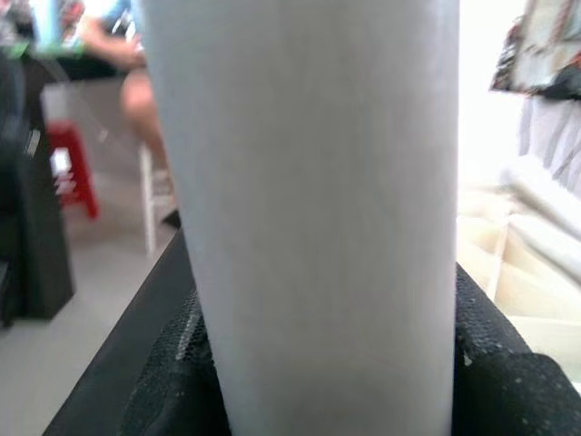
Which would the camera see as farther away: pixel (x=136, y=332) or the leg at (x=318, y=208)? Pixel (x=136, y=332).
What's the distance from my viewpoint to pixel (x=241, y=58) in cm? 5.1 centimeters.
Find the depth of pixel (x=138, y=400). Measure in cm. 5.7 centimeters.
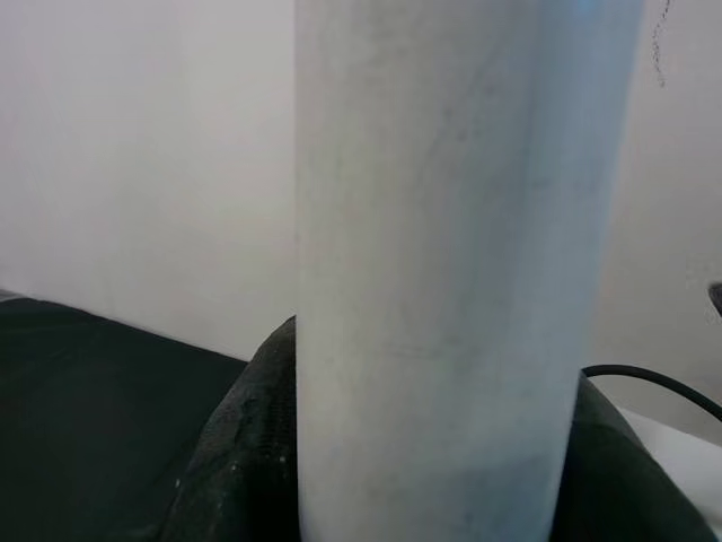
What's the distance from my viewpoint to pixel (x=377, y=477) in cm? 5.8 centimeters.
Find the depth of pixel (x=455, y=69). Measure in cm. 4.9 centimeters.
